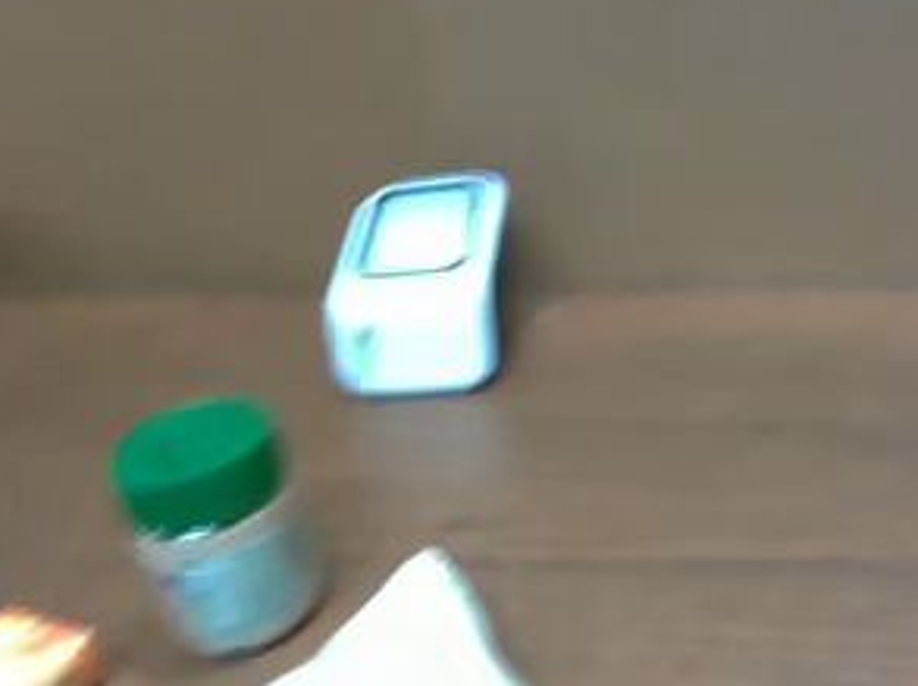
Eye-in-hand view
Please tell me how long the green-capped jar is.
3.9 inches
is the green-capped jar thinner than 6 inches across
Yes
Please report the distance between the lens and the green-capped jar.
14.9 inches
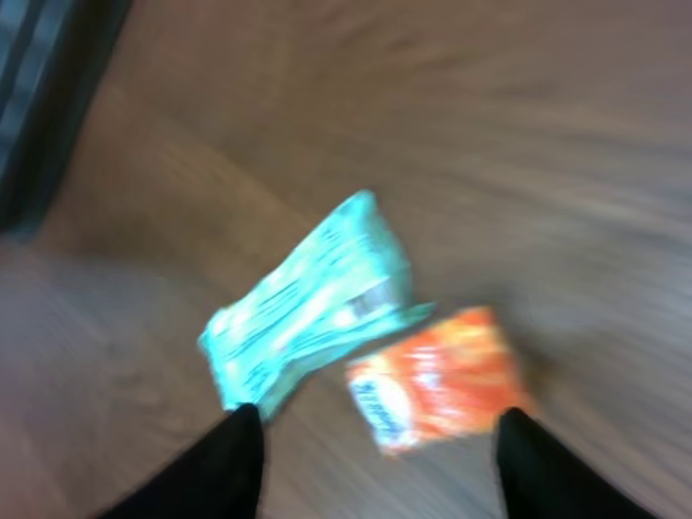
Please tell me how long the packet at 436,387 is.
2.9 inches
is the packet at 436,387 thinner than 1 inch across
No
Please report the distance between the lens and the packet at 436,387.
8.2 inches
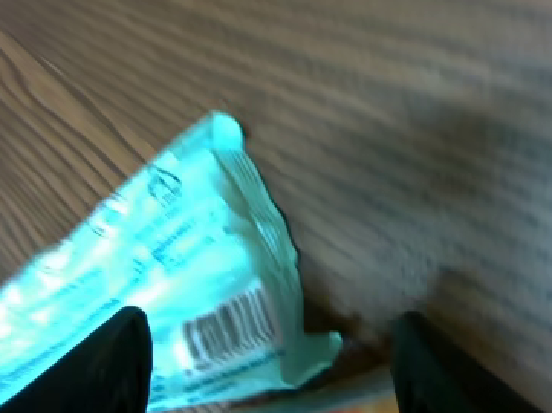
Please tell me how long the barcode is.
0.9 inches
Please report the distance between the lens and the barcode.
5.1 inches
